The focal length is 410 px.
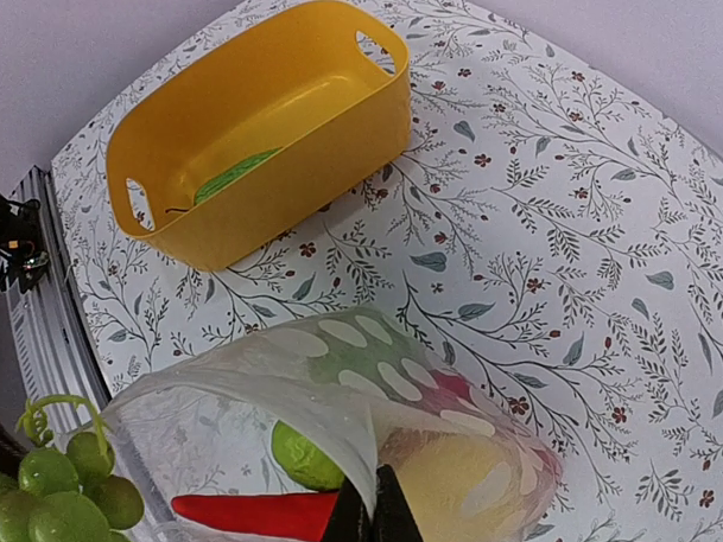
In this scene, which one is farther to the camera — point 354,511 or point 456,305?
point 456,305

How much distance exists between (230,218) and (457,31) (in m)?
0.408

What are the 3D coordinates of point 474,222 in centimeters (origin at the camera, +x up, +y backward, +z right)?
(4.6, -36.9, 10.6)

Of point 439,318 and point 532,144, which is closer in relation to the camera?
point 439,318

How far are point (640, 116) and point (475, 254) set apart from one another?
0.281m

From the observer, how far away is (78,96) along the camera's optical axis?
610 mm

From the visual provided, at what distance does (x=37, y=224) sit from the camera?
532 mm

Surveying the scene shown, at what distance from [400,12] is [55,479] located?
2.137ft

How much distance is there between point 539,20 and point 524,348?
0.442 m

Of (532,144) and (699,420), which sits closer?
(699,420)

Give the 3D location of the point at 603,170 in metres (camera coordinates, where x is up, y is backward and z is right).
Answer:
(0.105, -0.360, 0.251)

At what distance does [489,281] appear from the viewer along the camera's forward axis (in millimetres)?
345

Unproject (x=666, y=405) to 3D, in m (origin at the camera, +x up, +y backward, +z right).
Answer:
(-0.115, -0.265, 0.262)

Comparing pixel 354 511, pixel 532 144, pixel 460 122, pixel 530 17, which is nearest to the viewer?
pixel 354 511

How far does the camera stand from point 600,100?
1.292ft

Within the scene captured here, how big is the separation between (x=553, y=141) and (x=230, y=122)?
0.383 m

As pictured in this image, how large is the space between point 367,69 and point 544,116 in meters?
0.209

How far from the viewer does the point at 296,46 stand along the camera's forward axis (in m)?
0.431

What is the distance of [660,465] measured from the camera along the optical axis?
0.248m

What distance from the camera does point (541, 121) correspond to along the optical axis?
15.67 inches

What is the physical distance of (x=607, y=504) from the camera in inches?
9.78

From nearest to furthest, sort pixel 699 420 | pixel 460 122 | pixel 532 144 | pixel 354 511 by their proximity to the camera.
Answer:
pixel 354 511, pixel 699 420, pixel 532 144, pixel 460 122

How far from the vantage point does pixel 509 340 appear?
12.65 inches
